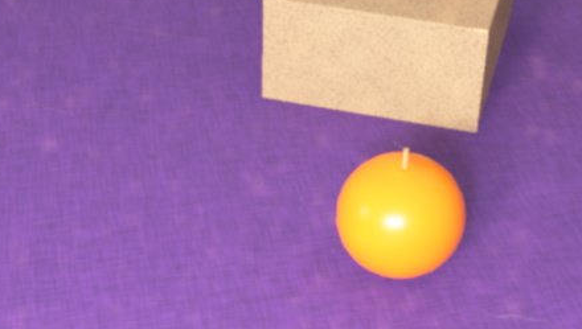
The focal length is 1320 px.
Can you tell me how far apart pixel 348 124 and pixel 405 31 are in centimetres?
6.7

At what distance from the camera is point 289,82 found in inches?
30.87

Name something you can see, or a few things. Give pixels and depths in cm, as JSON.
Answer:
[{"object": "box", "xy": [392, 12], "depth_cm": 74.5}]

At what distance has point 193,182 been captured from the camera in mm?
725

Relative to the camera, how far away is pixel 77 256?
26.44 inches

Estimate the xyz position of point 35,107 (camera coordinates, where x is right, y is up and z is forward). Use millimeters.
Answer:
(-150, 33, 783)

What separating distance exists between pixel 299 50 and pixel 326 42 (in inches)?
0.69

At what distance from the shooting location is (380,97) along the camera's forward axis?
773 millimetres

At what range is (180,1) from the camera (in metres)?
0.890

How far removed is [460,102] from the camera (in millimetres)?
760

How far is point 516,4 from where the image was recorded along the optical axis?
897 mm

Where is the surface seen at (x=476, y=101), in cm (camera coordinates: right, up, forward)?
(10.6, 3.6, 75.6)

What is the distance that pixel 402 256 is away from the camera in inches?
24.83
